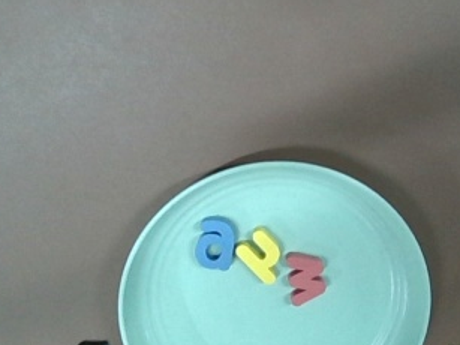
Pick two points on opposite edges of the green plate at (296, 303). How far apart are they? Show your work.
Real size ≈ 19.7 cm
Edges: (120, 303), (429, 303)
Size in pixels = 429 - 120 = 309 px
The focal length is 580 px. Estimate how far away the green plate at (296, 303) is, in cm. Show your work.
Distance = focal length × real size / size in pixels = 580 × 19.7 / 309 = 37.0 cm
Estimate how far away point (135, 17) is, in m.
0.346
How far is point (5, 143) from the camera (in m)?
0.356
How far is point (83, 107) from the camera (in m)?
0.355
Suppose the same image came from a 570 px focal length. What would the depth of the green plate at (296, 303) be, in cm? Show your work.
Distance = focal length × real size / size in pixels = 570 × 19.7 / 309 = 36.3 cm
